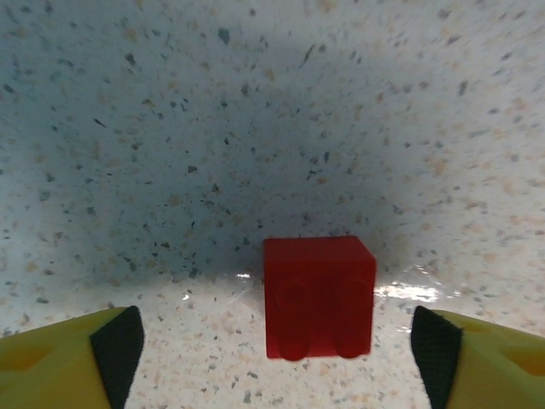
The camera is separated from the small red lego located at (x=319, y=296) by 0.092 meters.
From the lens, point (x=353, y=44) is about 0.096 meters away.
Measured from the camera, point (x=97, y=338) is 0.072 meters away.
Looking through the camera, point (x=512, y=337) is about 0.071 meters away.
Point (x=43, y=152) appears at a camera distance of 0.100 meters.
In camera coordinates, point (x=169, y=255) has a depth of 0.109 meters.
The distance separating point (x=169, y=255) and the small red lego located at (x=319, y=296) is roughly 0.051 meters.
In this image, the depth of point (x=400, y=56) is roughly 0.097 meters.
